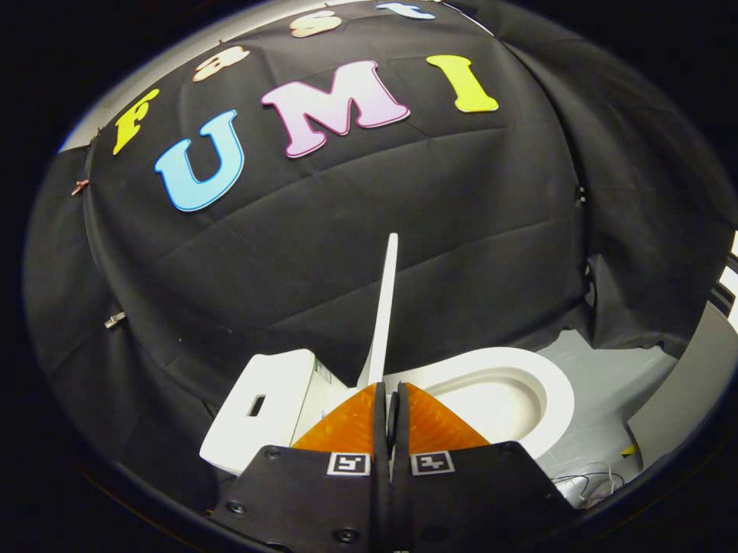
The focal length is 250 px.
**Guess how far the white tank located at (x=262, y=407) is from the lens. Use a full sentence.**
The z-distance from the camera to the white tank located at (x=262, y=407) is 14.9 inches.

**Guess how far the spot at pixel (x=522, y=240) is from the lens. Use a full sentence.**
The z-distance from the camera to the spot at pixel (x=522, y=240) is 28.7 inches.

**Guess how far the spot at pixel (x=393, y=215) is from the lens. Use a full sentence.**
The z-distance from the camera to the spot at pixel (x=393, y=215) is 26.7 inches.

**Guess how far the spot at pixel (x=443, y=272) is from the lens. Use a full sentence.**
The z-distance from the camera to the spot at pixel (x=443, y=272) is 29.3 inches.

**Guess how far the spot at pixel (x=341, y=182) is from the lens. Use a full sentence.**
The z-distance from the camera to the spot at pixel (x=341, y=182) is 25.1 inches.

